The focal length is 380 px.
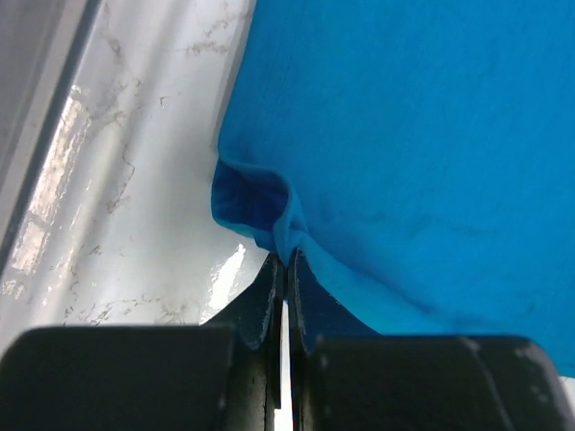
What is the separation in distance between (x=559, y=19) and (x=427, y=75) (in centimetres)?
9.1

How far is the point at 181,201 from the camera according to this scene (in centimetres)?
16.1

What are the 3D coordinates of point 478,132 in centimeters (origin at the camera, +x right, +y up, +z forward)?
(10.7, 4.7, 21.0)

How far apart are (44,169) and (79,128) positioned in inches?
0.78

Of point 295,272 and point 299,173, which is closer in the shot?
point 295,272

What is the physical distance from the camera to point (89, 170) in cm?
14.6

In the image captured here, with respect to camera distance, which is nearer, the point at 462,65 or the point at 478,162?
the point at 462,65

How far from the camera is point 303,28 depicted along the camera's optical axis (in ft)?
0.530

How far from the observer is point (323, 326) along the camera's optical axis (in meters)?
0.078

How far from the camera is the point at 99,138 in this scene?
0.474 feet

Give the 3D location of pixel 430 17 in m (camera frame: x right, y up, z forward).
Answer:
(0.069, 0.096, 0.180)

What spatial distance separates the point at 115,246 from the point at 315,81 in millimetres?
112

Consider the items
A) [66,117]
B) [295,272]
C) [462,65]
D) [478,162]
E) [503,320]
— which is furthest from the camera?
[503,320]

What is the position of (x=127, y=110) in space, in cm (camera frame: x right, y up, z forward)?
(-6.2, 4.1, 14.6)

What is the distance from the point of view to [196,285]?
0.567 feet

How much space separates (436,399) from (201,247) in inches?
5.83

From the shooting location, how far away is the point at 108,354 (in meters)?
0.033

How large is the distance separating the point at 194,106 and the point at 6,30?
0.066 m

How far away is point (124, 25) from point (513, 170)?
0.723ft

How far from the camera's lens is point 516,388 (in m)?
0.030

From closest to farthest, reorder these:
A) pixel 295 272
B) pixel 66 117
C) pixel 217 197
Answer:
1. pixel 295 272
2. pixel 66 117
3. pixel 217 197

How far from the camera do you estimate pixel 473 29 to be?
0.190 m

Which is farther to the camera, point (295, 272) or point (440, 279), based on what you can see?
point (440, 279)
